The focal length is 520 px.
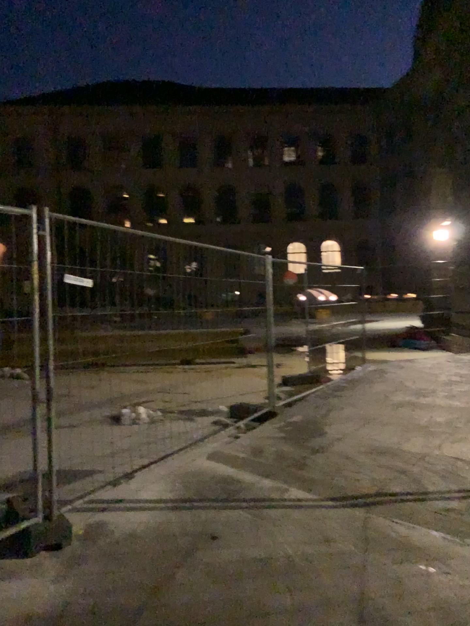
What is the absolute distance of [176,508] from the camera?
11.6ft

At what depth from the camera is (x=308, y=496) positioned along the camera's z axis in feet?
12.3

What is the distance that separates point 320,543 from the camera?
303cm

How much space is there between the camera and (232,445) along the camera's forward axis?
15.9 ft

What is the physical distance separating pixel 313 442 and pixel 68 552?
2574mm

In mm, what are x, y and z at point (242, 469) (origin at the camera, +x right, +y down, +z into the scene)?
(69, 1348, 4301)

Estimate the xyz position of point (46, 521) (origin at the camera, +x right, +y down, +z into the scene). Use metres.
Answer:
(-1.08, 1.23, 2.99)

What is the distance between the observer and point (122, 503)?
359 cm

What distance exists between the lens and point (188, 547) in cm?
300

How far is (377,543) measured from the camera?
9.91 ft

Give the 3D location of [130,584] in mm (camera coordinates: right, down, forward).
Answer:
(-522, 1396, 2615)

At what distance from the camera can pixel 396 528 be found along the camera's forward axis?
3201 millimetres

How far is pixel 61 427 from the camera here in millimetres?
3164

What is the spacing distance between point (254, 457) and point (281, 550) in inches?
64.0
